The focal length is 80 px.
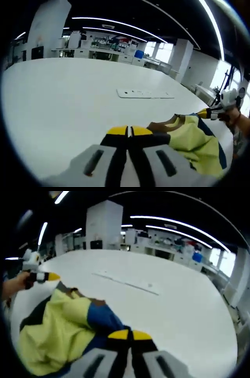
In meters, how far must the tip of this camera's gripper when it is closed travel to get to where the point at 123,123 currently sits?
0.061

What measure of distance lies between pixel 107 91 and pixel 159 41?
6.985 metres

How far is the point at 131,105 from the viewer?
0.248 metres

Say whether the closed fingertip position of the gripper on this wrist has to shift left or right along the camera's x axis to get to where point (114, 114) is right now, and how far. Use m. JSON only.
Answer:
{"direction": "left", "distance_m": 0.032}

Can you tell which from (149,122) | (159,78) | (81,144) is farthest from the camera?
(159,78)

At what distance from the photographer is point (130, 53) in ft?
7.306

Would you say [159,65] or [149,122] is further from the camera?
[159,65]

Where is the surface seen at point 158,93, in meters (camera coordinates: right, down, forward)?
(0.145, 0.008, 0.382)

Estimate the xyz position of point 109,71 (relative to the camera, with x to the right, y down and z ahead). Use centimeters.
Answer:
(-11.1, -11.9, 47.5)

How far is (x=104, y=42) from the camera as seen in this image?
5054 mm

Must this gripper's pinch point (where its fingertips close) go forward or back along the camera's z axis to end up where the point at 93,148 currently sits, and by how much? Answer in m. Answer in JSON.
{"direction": "back", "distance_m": 0.069}

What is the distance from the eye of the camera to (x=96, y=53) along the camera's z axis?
256.7 centimetres

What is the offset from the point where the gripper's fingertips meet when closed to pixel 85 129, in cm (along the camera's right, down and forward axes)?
(-8.3, 2.5, 1.2)

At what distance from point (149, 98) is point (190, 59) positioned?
18.082 ft

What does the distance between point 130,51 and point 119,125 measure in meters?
2.361

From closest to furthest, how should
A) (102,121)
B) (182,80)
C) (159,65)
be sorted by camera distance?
(102,121) → (159,65) → (182,80)

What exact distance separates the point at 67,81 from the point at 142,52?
2475 millimetres

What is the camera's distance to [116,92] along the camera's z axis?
0.293 m

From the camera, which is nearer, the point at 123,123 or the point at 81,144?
the point at 81,144

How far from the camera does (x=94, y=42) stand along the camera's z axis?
4.151 meters

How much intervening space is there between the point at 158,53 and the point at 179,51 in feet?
7.576

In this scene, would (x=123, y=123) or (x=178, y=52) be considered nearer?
(x=123, y=123)

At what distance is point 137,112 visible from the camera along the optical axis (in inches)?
8.98

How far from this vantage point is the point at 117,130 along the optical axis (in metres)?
0.093

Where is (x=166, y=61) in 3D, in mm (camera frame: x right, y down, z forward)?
(2598, -2096, 4976)

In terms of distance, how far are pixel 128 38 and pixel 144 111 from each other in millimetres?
6909

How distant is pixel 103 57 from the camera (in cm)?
279.0
